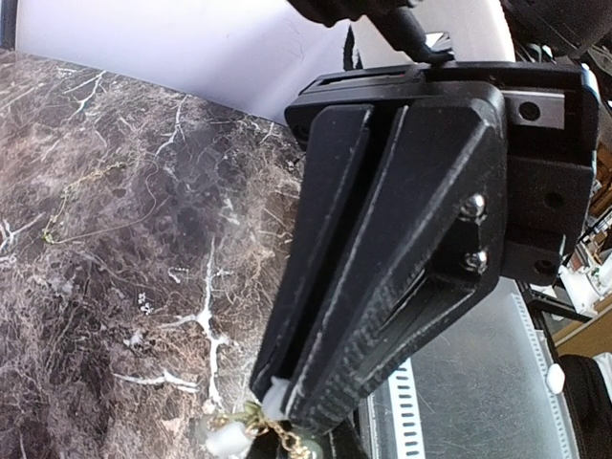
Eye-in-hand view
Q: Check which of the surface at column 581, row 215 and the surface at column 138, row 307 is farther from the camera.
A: the surface at column 138, row 307
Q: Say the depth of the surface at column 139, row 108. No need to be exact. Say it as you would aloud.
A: forty-six centimetres
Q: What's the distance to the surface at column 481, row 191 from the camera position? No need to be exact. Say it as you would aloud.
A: seven centimetres
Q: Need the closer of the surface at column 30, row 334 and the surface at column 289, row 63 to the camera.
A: the surface at column 30, row 334
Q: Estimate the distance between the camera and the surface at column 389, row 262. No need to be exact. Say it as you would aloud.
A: six centimetres
